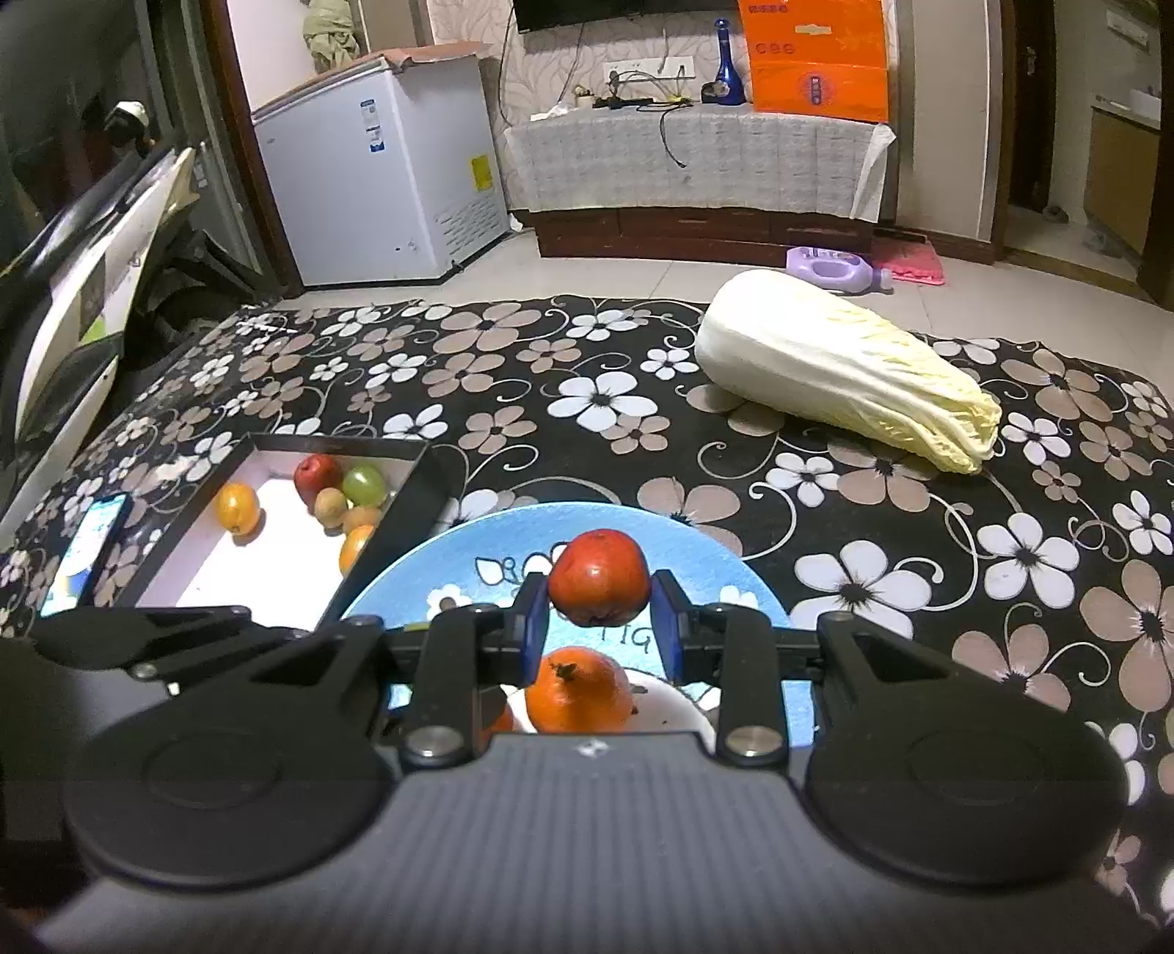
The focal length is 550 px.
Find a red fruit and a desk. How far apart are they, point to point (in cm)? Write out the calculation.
Red fruit: pixel (599, 576), depth ≈ 13.7 cm
Desk: pixel (588, 396), depth ≈ 39.4 cm
Gap in the image plane ≈ 7.2 cm
Depth gap = 39.4 − 13.7 = 25.7 cm
Straight-line distance = √(gap in the image plane² + depth gap²) = √(7.2² + 25.7²) = 26.7 cm
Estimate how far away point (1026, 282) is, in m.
1.477
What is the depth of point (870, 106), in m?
1.160
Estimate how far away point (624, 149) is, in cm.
152.8
